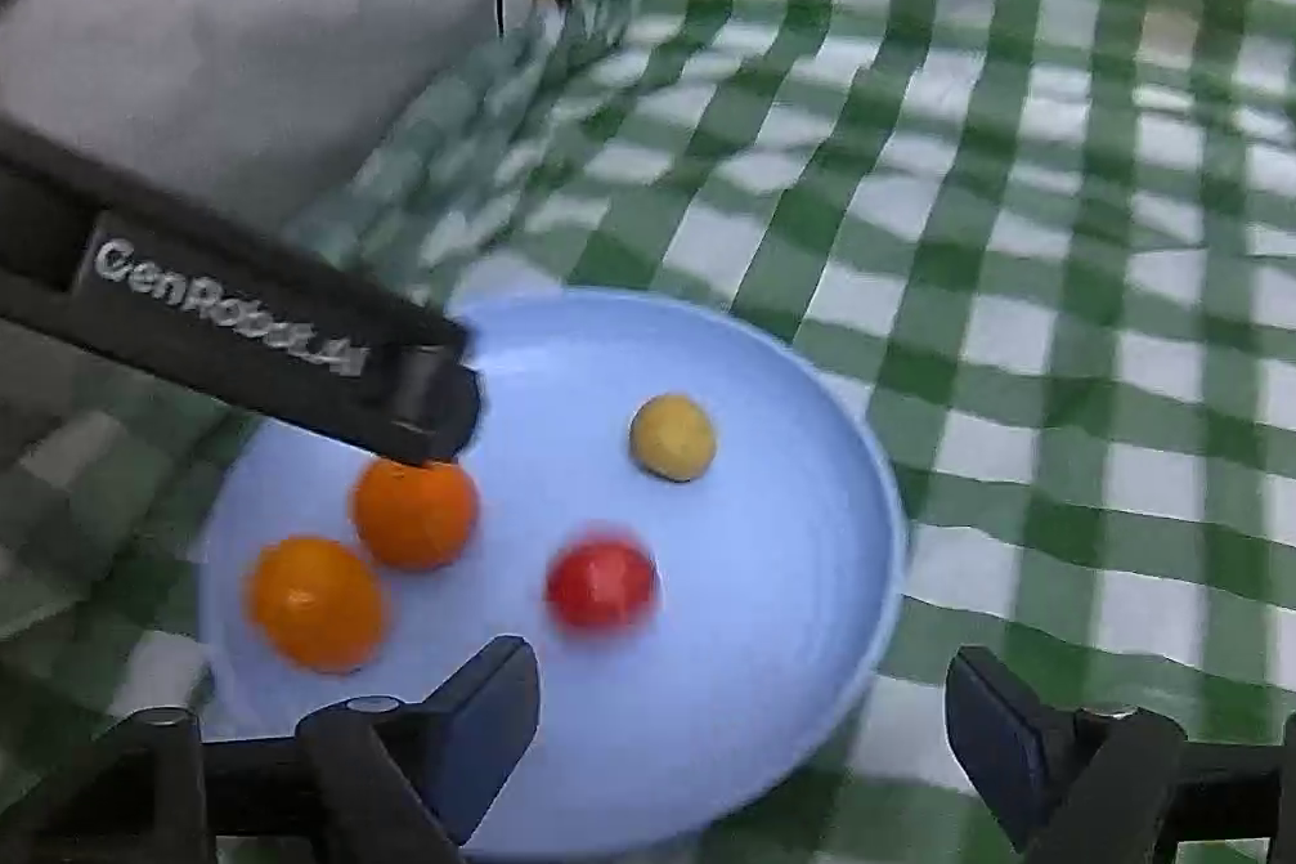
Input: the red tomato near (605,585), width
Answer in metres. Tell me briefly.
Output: It measures about 0.028 meters.
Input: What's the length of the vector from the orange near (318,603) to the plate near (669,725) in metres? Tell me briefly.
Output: Around 0.094 meters, point to point.
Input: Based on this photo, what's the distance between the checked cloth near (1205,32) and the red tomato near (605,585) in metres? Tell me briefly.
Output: Somewhere around 0.460 meters.
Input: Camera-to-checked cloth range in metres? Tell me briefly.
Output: 0.470 meters or so.
